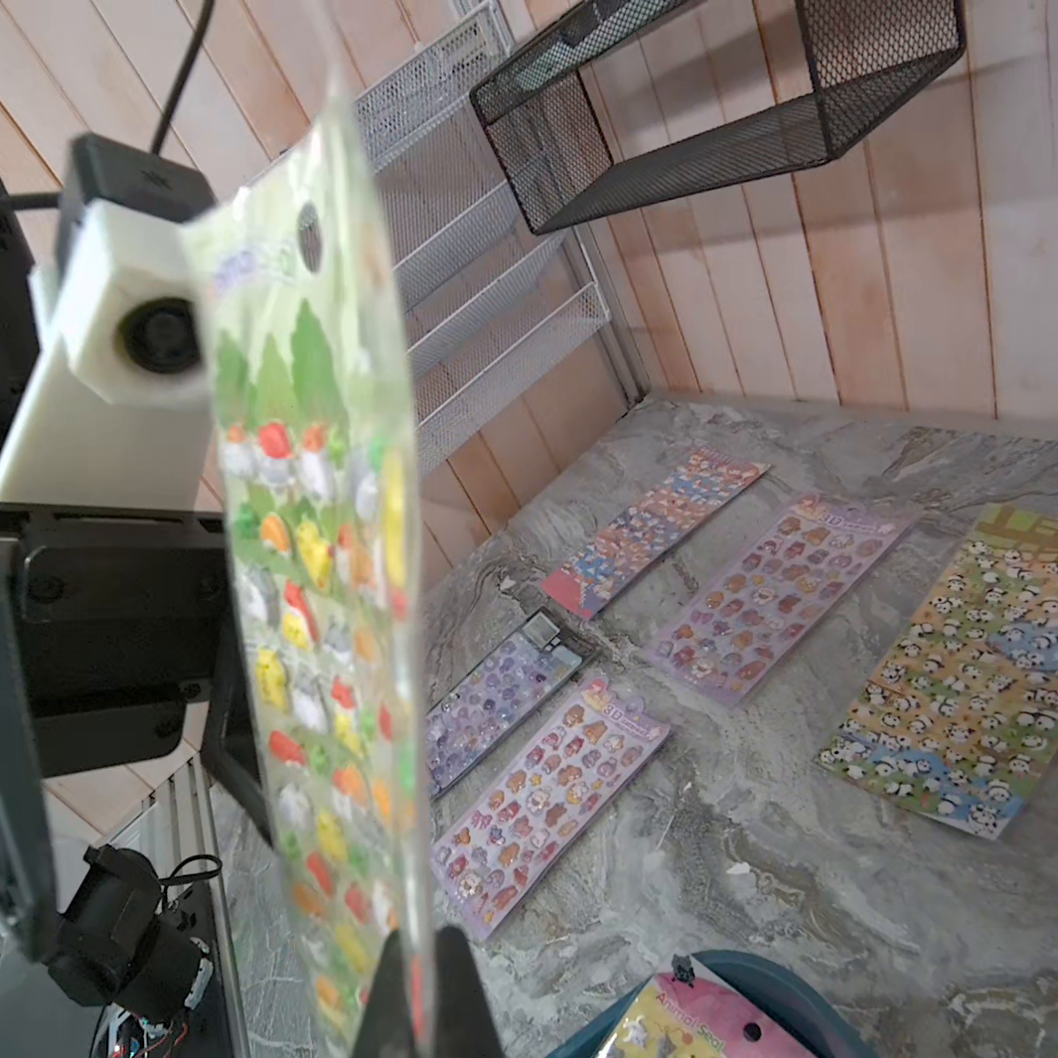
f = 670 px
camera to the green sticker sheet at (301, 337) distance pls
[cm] Maybe 9.4 centimetres.
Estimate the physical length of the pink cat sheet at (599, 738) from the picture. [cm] It's 19.2 centimetres long.
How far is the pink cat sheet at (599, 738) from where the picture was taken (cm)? Close to 51.7 centimetres.
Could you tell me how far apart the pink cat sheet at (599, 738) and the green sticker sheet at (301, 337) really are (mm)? I get 470 millimetres.
